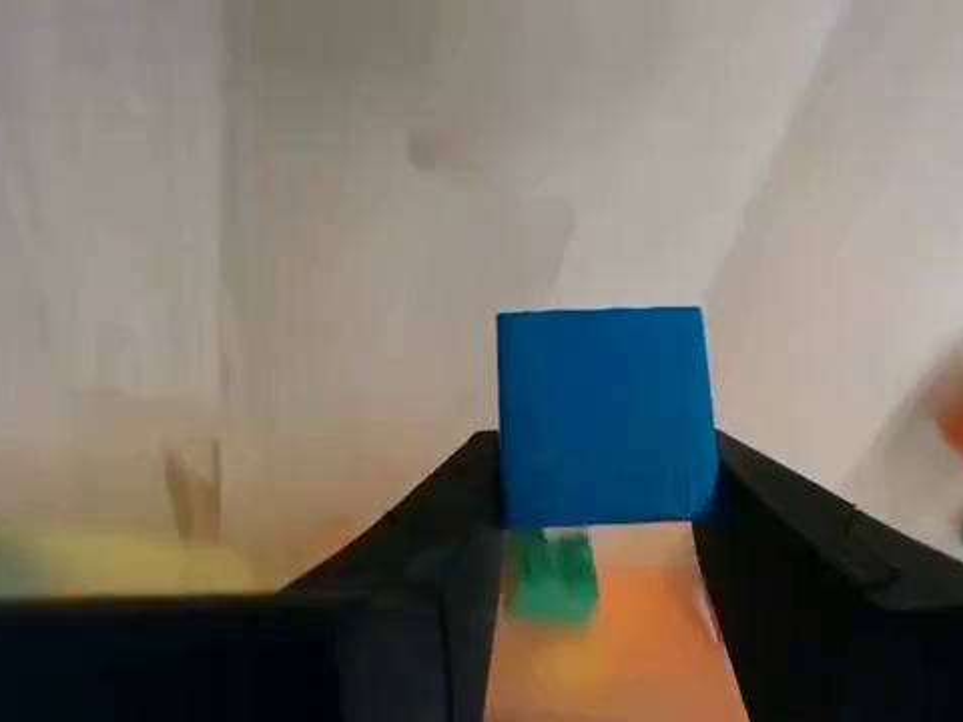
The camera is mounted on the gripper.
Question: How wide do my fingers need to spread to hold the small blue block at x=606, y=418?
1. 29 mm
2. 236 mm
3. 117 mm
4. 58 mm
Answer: 1. 29 mm

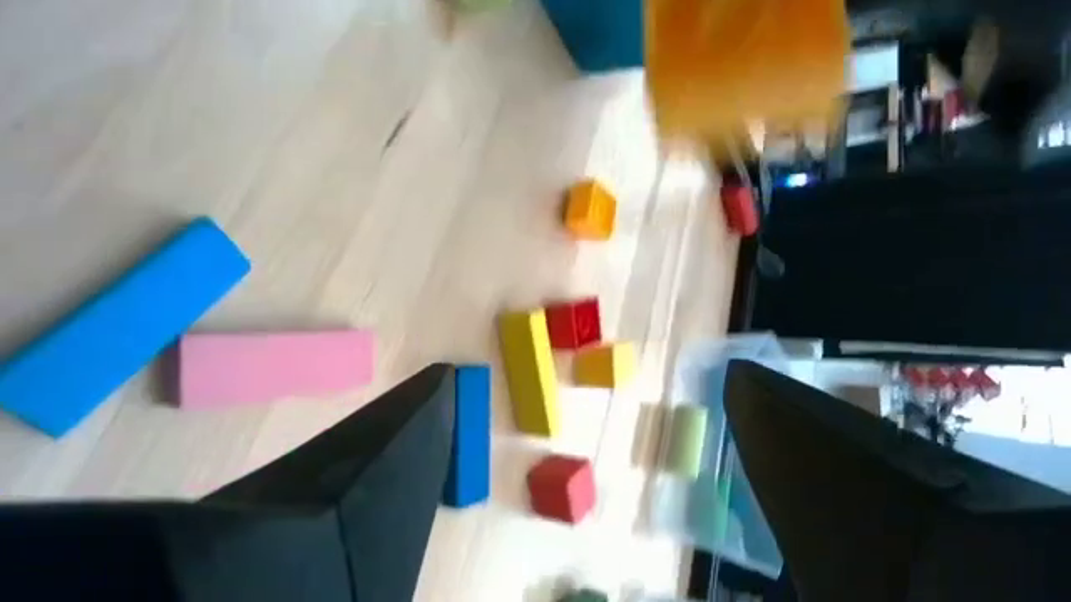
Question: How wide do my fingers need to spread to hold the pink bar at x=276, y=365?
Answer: 25 mm

